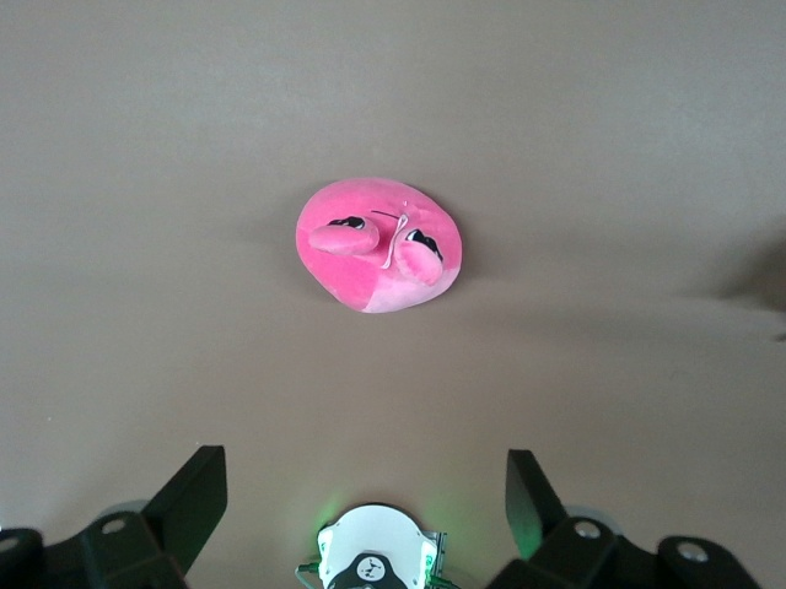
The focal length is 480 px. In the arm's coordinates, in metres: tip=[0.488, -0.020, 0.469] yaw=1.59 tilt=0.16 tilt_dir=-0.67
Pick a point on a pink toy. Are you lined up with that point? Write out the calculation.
Pink toy: at (377, 242)
Where the gripper would land: (420, 289)
Error right in the picture ≈ -0.036 m
Error up in the picture ≈ 0.055 m
Picture right, in the arm's axes = (cos(yaw), sin(yaw)) = (cos(1.59), sin(1.59)) = (-0.019, 1.000)
Picture up, in the arm's axes = (-sin(yaw), cos(yaw)) = (-1.000, -0.019)
Move = error right × picture right + error up × picture up = -0.036 × (-0.019, 1.000) + 0.055 × (-1.000, -0.019) = (-0.054, -0.037) m
New position = tip + move = (0.488, -0.020) + (-0.054, -0.037) = (0.434, -0.057) m
Length of the move = √((-0.054)² + (-0.037)²) = 0.065 m
Lined up (within 0.02 m)? 0.065 ≥ 0.02, so no
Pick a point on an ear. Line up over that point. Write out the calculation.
Ear: at (353, 236)
Where the gripper would land: (420, 289)
Error right in the picture ≈ -0.056 m
Error up in the picture ≈ 0.062 m
Picture right, in the arm's axes = (cos(yaw), sin(yaw)) = (cos(1.59), sin(1.59)) = (-0.019, 1.000)
Picture up, in the arm's axes = (-sin(yaw), cos(yaw)) = (-1.000, -0.019)
Move = error right × picture right + error up × picture up = -0.056 × (-0.019, 1.000) + 0.062 × (-1.000, -0.019) = (-0.061, -0.057) m
New position = tip + move = (0.488, -0.020) + (-0.061, -0.057) = (0.427, -0.077) m
Length of the move = √((-0.061)² + (-0.057)²) = 0.083 m
Lined up to begin with (within 0.02 m)? 0.083 ≥ 0.02, so no
